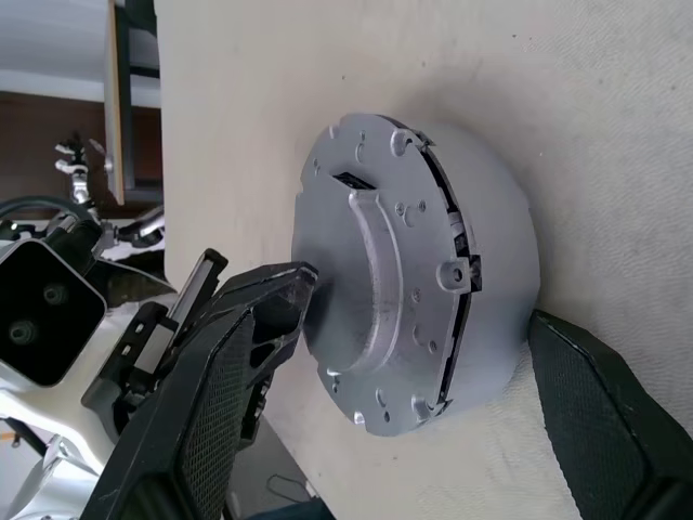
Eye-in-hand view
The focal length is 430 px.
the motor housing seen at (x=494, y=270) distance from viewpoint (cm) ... 9
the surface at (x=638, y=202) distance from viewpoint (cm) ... 9
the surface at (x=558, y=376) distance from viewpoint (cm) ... 8
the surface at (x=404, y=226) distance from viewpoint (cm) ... 10
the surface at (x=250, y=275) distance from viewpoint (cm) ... 14
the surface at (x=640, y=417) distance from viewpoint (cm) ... 7
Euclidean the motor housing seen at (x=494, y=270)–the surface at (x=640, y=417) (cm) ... 4
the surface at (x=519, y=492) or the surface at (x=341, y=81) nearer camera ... surface at (x=519, y=492)
